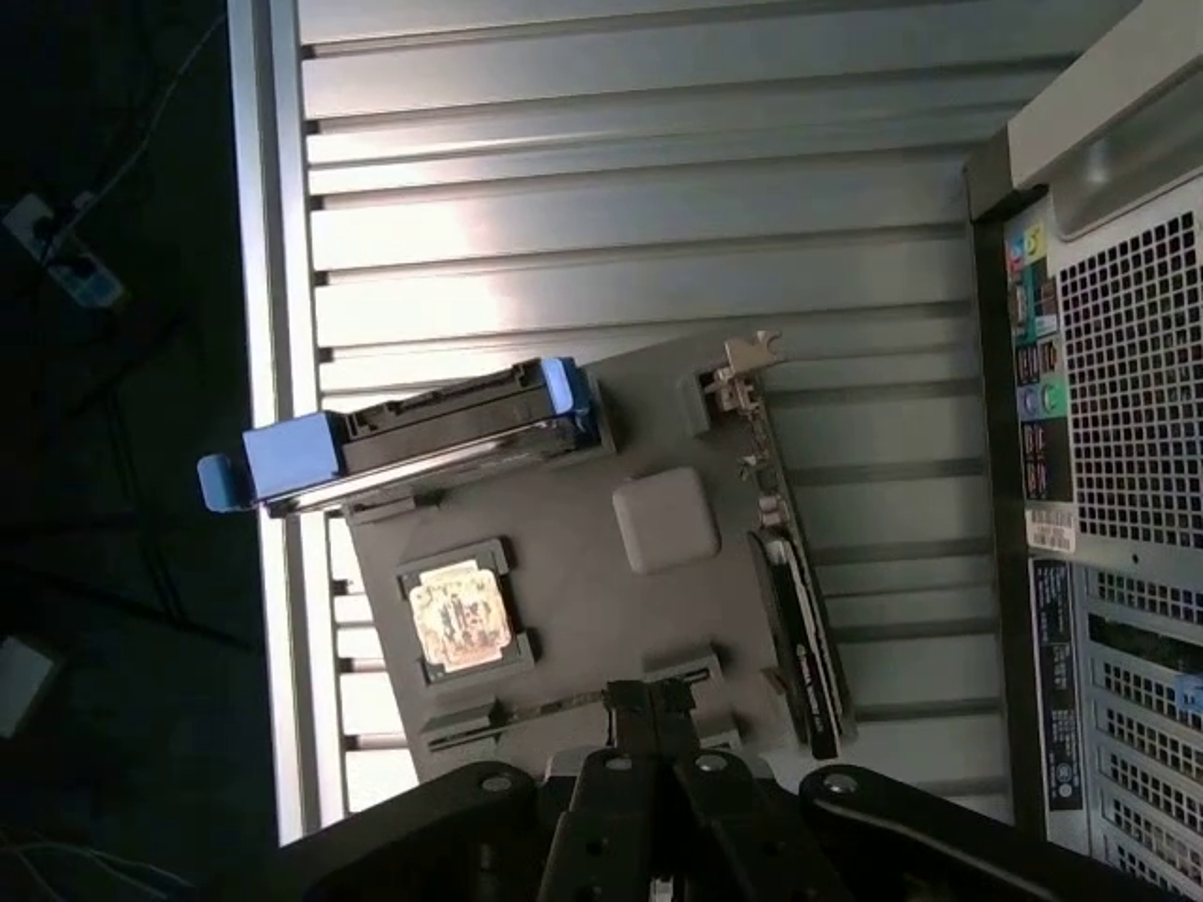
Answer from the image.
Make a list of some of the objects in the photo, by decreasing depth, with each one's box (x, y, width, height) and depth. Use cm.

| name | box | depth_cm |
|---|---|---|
| white power socket | [4, 194, 122, 114] | 120.0 |
| gray computer motherboard tray | [350, 334, 443, 444] | 36.3 |

